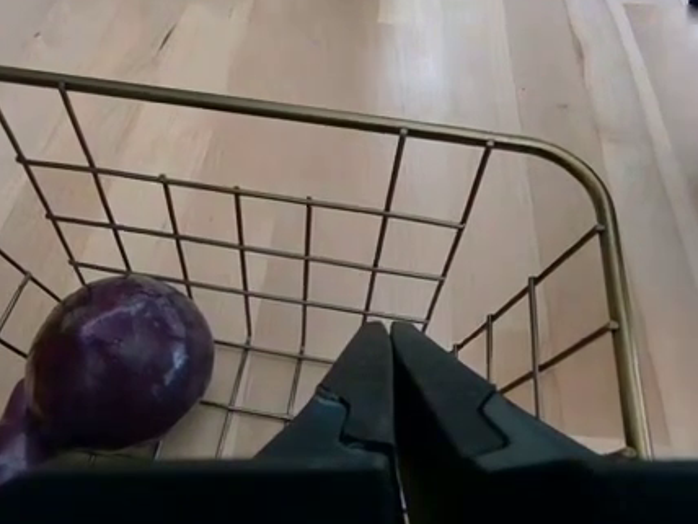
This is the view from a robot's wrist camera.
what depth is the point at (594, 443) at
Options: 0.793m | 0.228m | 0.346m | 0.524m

0.228m

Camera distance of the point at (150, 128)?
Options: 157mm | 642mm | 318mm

318mm

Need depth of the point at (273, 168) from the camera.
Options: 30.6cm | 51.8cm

30.6cm

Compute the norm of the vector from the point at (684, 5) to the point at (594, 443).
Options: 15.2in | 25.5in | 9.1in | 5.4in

15.2in

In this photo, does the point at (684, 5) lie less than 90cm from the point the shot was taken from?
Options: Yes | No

Yes

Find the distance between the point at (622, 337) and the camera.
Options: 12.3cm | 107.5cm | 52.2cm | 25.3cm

12.3cm

